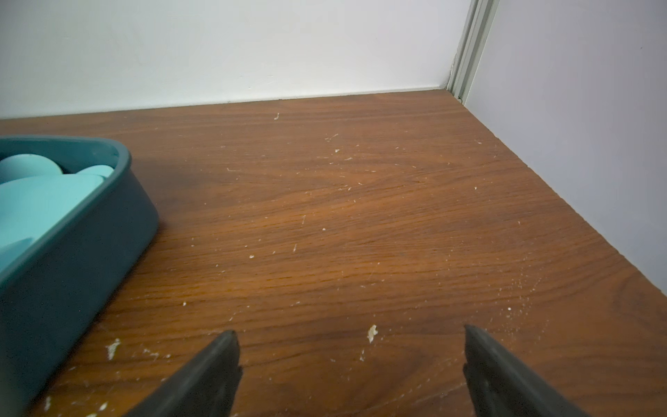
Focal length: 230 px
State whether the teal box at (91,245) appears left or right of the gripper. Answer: Left.
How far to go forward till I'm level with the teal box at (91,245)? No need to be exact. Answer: 7 centimetres.
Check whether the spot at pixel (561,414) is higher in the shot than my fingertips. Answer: No.
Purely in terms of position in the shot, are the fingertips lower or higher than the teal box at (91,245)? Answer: Lower.
